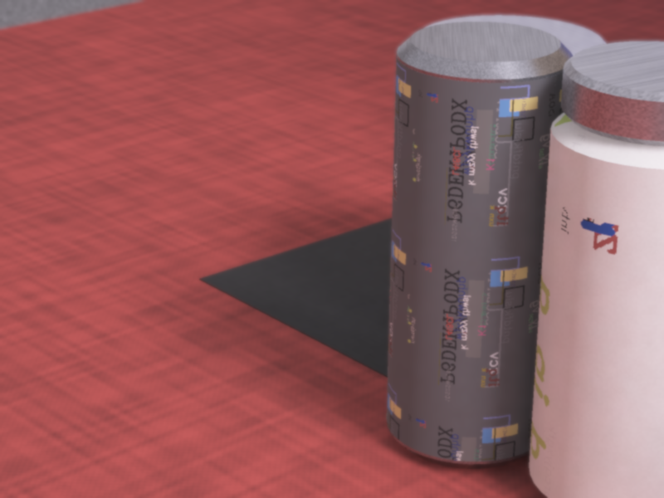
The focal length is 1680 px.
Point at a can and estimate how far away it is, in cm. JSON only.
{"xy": [469, 237], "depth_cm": 50.0}
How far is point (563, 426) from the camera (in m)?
0.494
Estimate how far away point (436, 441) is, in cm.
52.9
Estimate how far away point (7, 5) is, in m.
3.494
